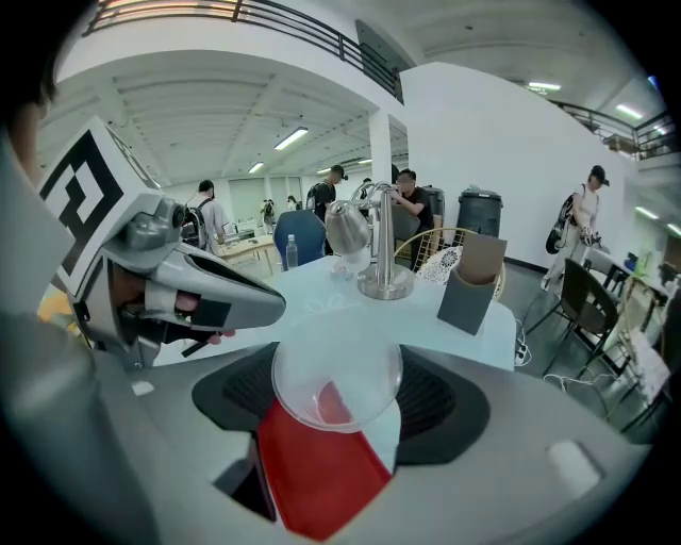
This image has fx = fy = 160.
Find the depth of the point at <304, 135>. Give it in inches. 119.8 inches.
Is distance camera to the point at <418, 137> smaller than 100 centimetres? Nope.
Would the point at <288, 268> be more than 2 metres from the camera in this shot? Nope.
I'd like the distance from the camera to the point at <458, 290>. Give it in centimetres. 24.4 centimetres.
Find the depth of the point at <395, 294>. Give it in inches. 13.9 inches.
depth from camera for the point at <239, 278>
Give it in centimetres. 13.4 centimetres.
